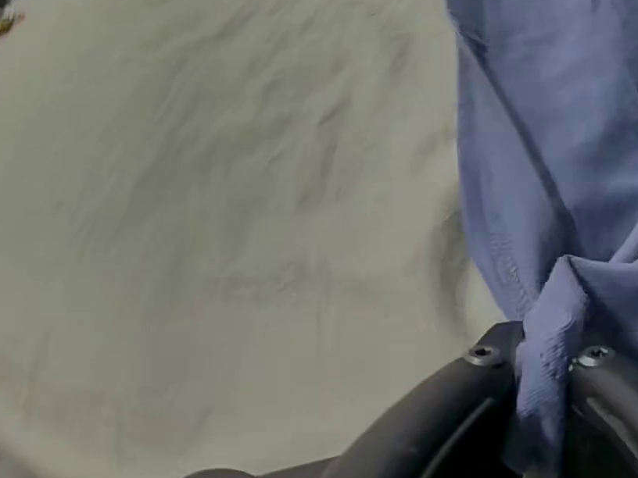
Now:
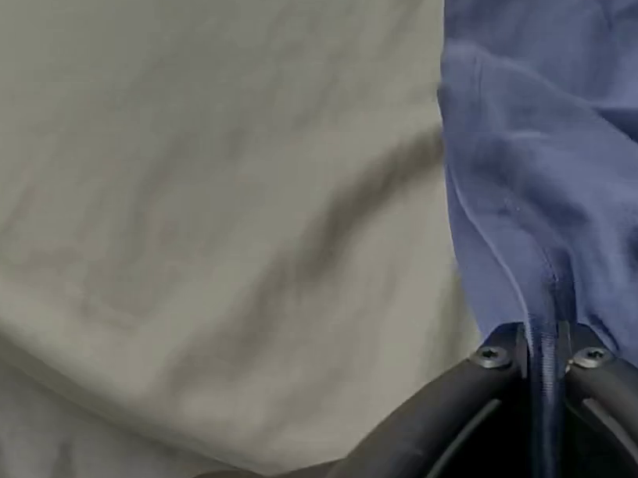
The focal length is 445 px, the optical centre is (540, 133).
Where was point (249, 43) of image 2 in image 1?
[238, 128]
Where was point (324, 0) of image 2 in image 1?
[310, 63]
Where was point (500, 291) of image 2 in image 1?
hidden
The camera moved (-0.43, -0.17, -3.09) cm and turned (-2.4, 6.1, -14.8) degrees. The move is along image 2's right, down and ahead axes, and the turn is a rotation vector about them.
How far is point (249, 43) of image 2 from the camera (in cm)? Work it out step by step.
In image 1: (238, 128)
Lens distortion: too large to triangulate
Depth by eye ≈ 18.7 cm
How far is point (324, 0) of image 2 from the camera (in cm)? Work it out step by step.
In image 1: (310, 63)
Lens distortion: too large to triangulate
Depth by eye ≈ 21.9 cm
